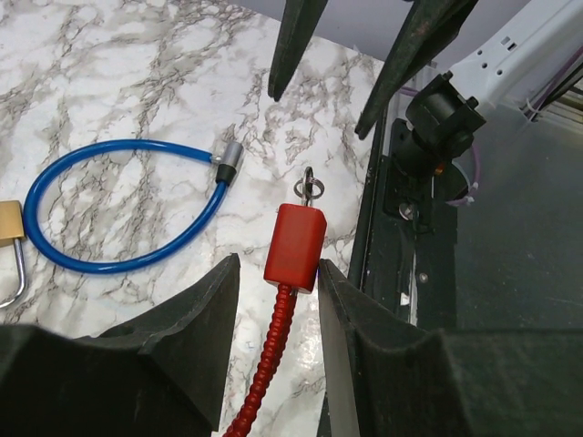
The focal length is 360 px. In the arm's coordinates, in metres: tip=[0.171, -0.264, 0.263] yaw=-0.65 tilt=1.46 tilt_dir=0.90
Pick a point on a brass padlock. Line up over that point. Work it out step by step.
Brass padlock: pixel (11, 213)
Spot straight below the gripper: (278, 267)
Gap right in the image ≈ -0.242 m
Gap up in the image ≈ 0.140 m
Image right, in the arm's axes = (cos(yaw), sin(yaw)) = (cos(-0.65), sin(-0.65)) = (0.796, -0.605)
Image up, in the arm's axes = (-sin(yaw), cos(yaw)) = (0.605, 0.796)
Move = gap right × image right + gap up × image up = -0.242 × (0.796, -0.605) + 0.140 × (0.605, 0.796) = (-0.108, 0.258) m
Target = tip + move = (0.171, -0.264) + (-0.108, 0.258) = (0.063, -0.006) m
Distance to move = √((-0.108)² + 0.258²) = 0.280 m
Lined up before moving (within 0.02 m)? 0.280 ≥ 0.02, so no
